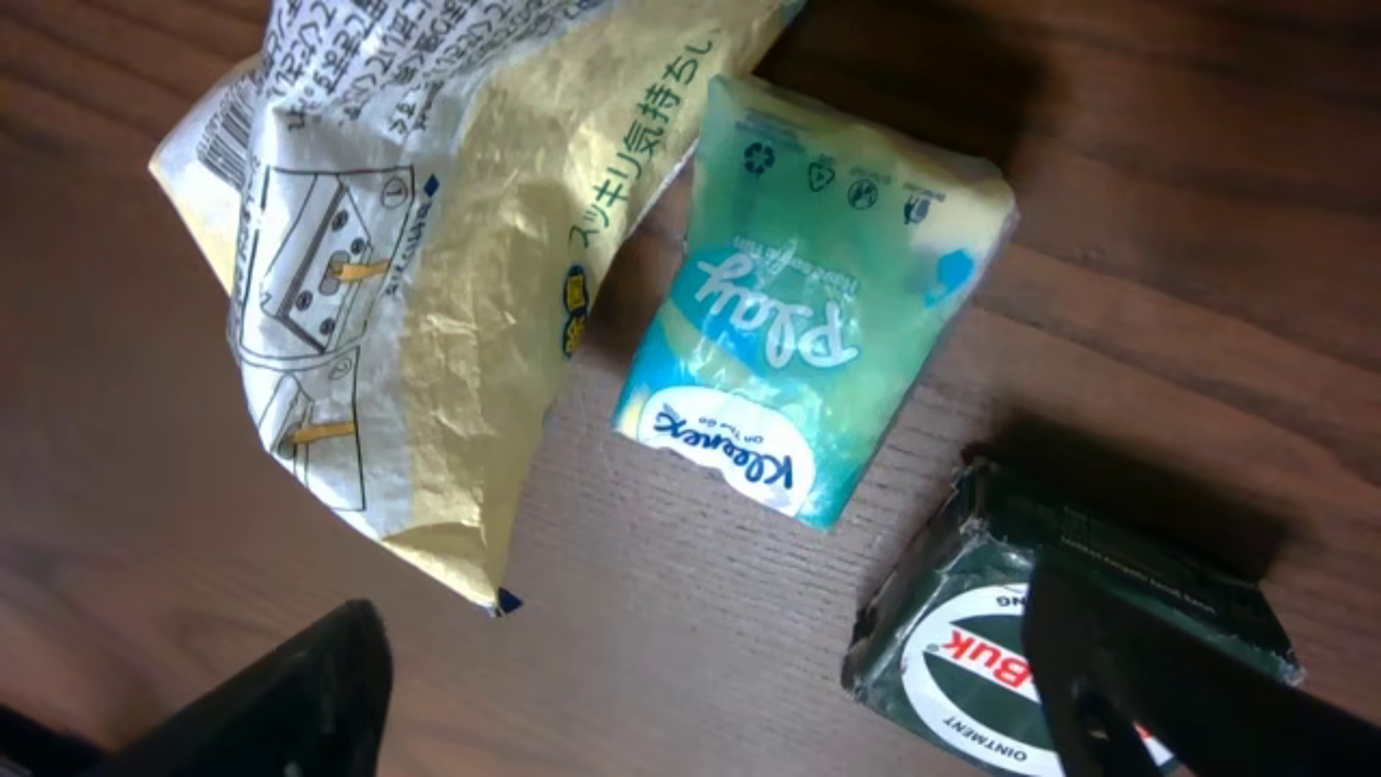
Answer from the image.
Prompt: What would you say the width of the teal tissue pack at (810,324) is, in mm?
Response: 44 millimeters.

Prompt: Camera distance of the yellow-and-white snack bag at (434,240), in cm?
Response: 10.6 centimeters.

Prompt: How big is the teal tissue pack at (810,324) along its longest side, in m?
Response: 0.070 meters.

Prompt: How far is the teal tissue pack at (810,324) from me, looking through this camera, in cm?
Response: 11.6 centimeters.

